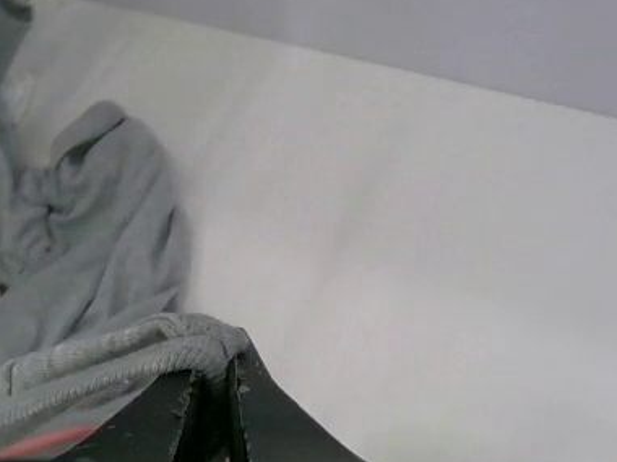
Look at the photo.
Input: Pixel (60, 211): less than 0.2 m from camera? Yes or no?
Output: No
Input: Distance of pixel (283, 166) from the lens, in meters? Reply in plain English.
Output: Estimated at 0.599 m.
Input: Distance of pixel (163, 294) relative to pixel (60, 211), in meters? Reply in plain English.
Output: roughly 0.133 m
